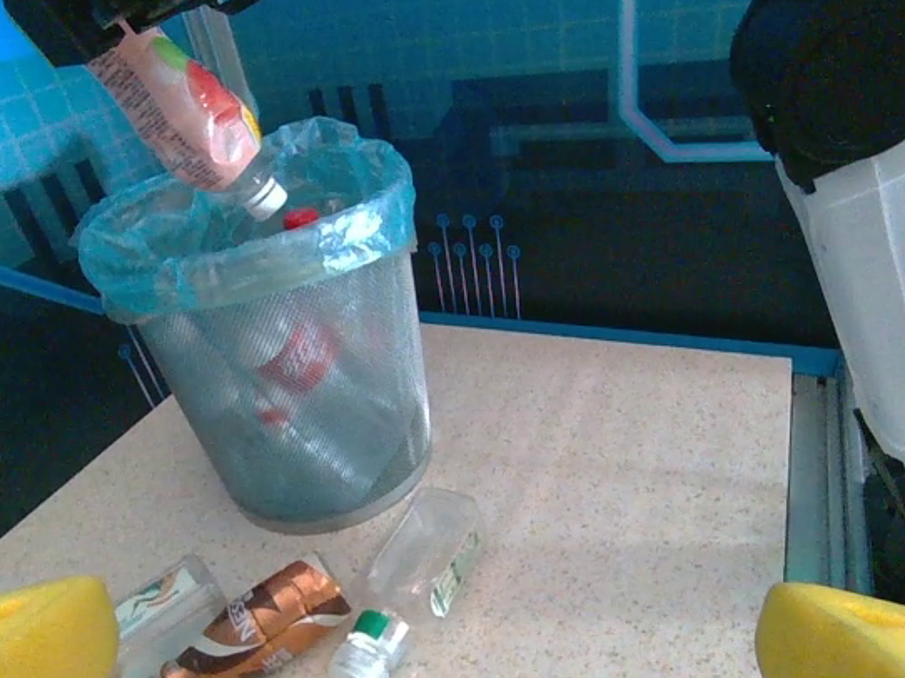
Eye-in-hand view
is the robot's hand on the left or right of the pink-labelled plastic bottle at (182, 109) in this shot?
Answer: Right
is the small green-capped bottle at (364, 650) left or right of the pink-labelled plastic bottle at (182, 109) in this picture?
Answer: Right
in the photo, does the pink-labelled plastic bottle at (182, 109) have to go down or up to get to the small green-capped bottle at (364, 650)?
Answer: Down
